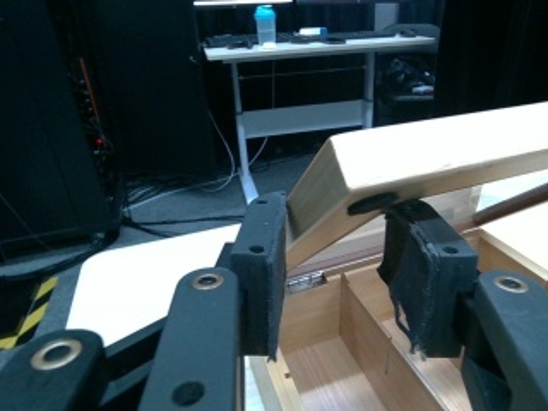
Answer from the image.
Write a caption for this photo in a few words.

Gripper at a wooden box's raised lid

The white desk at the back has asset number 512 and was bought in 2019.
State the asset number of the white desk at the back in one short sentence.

The white desk's asset number is 512.

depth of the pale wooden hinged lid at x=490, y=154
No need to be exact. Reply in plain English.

I'd estimate 0.08 metres.

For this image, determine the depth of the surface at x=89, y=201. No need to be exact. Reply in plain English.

1.54 metres from the camera.

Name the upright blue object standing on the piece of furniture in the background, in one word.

Bottle

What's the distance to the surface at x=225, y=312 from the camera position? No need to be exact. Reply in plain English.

0.06 metres.

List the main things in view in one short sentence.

There is a black gripper, a wooden box with a raised lid, a white desk, a blue bottle and some cables.

